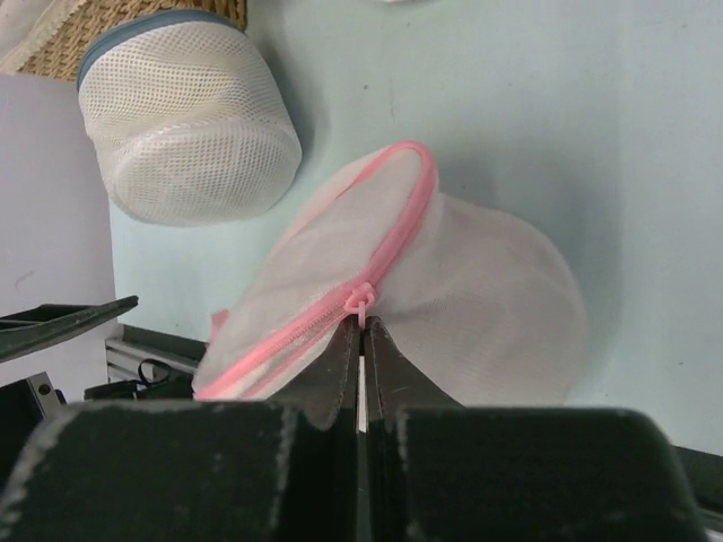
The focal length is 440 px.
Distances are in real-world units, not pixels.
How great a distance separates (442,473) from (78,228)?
87.6cm

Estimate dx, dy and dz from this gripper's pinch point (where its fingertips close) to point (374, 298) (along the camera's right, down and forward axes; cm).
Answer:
(0.4, -0.9, -1.2)

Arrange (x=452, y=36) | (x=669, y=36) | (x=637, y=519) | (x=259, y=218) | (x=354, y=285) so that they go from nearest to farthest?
(x=637, y=519) → (x=354, y=285) → (x=669, y=36) → (x=452, y=36) → (x=259, y=218)

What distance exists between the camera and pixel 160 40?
0.350 metres

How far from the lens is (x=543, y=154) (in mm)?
274

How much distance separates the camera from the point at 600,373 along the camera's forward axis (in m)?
0.263

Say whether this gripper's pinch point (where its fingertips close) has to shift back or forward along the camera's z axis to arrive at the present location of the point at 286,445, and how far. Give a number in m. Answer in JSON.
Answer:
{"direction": "back", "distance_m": 0.115}

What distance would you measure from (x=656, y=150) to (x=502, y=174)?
0.088 m

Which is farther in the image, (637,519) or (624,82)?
(624,82)

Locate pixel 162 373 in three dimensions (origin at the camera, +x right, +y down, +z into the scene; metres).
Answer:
(-0.295, 0.143, 0.634)

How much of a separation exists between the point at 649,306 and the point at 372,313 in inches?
7.30

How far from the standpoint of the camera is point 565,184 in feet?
0.876

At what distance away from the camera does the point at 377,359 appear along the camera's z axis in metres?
0.100

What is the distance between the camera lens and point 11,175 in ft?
2.214

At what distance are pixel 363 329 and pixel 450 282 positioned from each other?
0.194 feet

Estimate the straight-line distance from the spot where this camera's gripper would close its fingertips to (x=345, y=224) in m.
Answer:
0.051

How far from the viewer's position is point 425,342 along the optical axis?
0.549 ft

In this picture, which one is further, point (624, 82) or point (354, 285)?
point (624, 82)

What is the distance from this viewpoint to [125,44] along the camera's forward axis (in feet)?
1.136

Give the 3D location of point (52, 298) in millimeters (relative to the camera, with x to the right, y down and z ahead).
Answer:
(-520, 41, 723)

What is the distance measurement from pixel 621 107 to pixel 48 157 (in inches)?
32.00

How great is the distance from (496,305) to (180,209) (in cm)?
29.0

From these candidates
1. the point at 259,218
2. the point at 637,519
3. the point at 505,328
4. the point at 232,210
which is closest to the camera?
the point at 637,519

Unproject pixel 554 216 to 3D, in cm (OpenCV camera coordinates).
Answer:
(11.6, -3.6, 27.3)

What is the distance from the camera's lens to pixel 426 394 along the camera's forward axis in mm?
81

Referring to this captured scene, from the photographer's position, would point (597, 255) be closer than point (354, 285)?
No

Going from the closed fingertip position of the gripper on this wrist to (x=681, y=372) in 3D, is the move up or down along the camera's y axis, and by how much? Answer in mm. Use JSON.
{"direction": "down", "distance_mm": 36}
